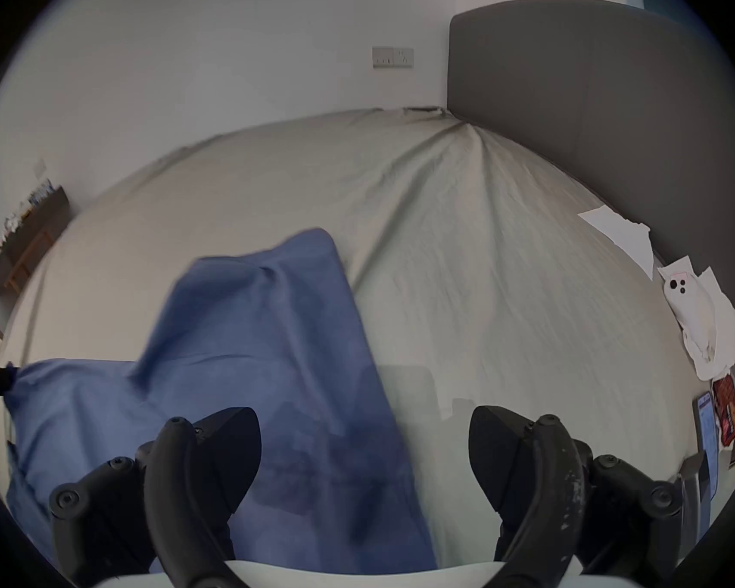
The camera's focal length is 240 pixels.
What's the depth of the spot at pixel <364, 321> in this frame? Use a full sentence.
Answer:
The estimated depth of the spot at pixel <364, 321> from the camera is 7.0 inches.
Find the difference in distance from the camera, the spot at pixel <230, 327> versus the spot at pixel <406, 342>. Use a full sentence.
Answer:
How much farther the spot at pixel <230, 327> is than the spot at pixel <406, 342> from the camera: 2.0 inches.
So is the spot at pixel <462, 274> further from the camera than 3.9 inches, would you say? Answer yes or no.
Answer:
yes
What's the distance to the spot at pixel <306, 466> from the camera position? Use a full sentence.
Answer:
The z-distance from the camera to the spot at pixel <306, 466> is 4.6 inches.
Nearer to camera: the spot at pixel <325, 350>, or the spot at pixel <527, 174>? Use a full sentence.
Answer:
Checking the spot at pixel <325, 350> against the spot at pixel <527, 174>, the one with less depth is the spot at pixel <325, 350>.
